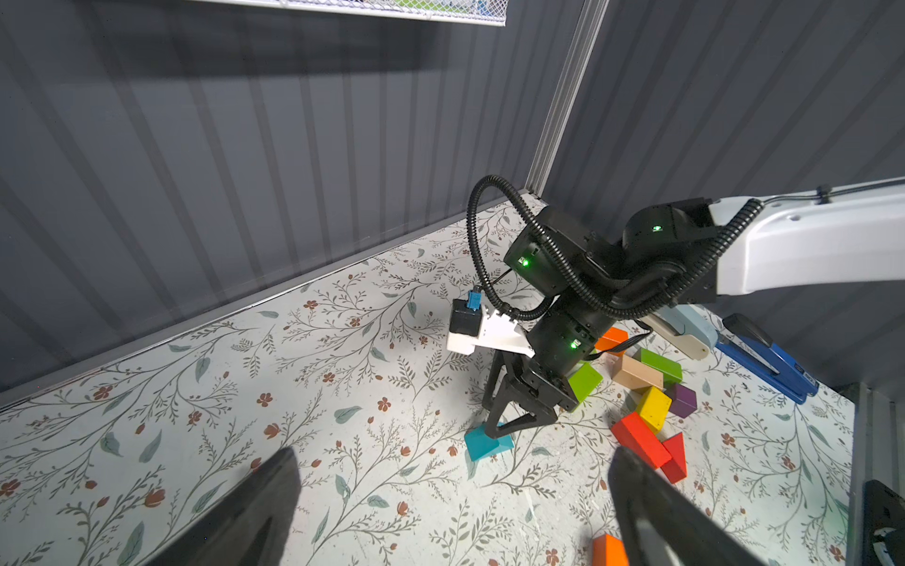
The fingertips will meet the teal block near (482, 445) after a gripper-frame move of 3.5 centimetres right, 24.0 centimetres down and 19.0 centimetres forward.
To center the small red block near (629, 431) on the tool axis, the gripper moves 22.4 centimetres right and 24.9 centimetres down.
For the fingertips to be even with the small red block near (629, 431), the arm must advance 21.4 centimetres.
